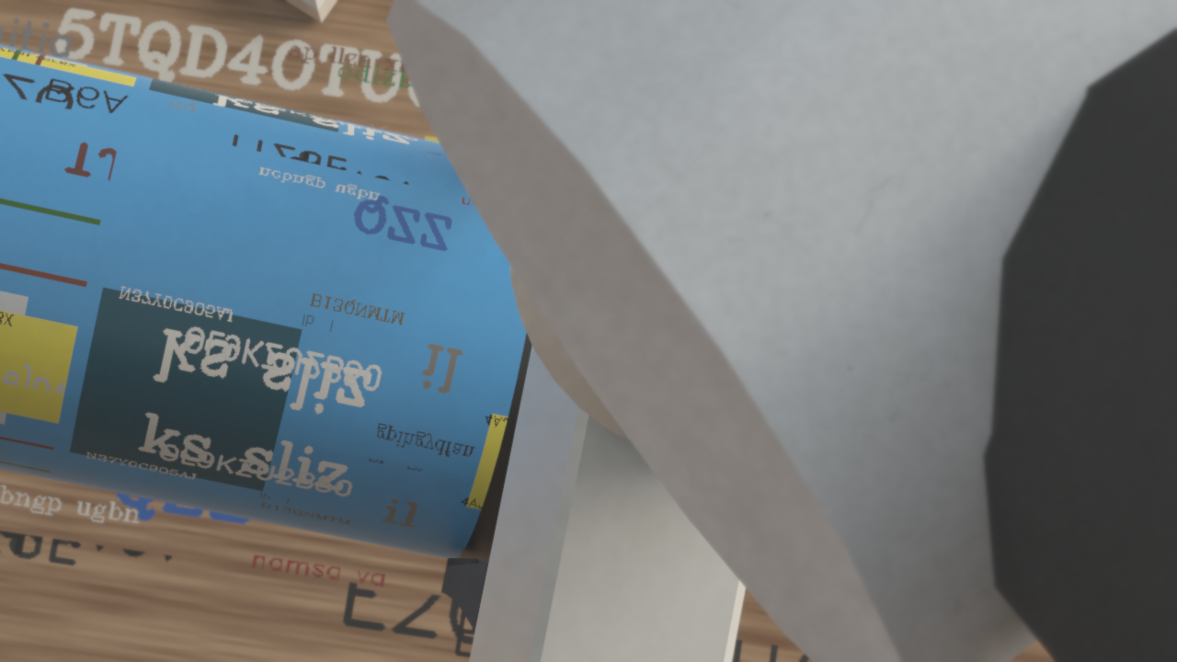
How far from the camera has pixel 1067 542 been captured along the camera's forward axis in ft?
0.578

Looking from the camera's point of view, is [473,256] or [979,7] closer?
[979,7]

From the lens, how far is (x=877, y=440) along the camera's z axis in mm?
180

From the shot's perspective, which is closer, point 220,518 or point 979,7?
point 979,7

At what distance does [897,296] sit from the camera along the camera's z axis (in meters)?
0.178

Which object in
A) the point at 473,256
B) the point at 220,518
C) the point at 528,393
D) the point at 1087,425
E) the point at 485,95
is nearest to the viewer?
the point at 1087,425

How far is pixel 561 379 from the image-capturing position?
0.316m

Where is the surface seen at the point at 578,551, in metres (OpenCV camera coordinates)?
(-0.001, 0.026, 0.322)

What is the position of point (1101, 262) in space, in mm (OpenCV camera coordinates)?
(33, -4, 175)

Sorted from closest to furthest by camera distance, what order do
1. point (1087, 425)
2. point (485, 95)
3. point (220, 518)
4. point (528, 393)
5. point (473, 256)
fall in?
point (1087, 425)
point (485, 95)
point (528, 393)
point (473, 256)
point (220, 518)

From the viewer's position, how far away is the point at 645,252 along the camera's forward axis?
0.178 m

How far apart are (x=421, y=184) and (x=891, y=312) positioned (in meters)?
0.310

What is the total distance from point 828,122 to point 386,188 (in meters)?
0.306

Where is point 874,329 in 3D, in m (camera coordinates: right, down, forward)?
(0.019, 0.000, 0.178)

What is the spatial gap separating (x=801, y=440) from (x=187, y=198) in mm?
303

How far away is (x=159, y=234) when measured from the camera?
0.465m

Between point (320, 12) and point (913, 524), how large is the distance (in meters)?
0.579

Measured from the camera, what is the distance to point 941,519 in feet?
0.602

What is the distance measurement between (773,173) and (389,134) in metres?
0.325

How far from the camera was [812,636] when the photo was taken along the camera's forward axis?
219 mm

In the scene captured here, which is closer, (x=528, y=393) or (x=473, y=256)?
(x=528, y=393)

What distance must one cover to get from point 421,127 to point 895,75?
0.572 meters

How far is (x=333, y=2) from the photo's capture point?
0.751 metres
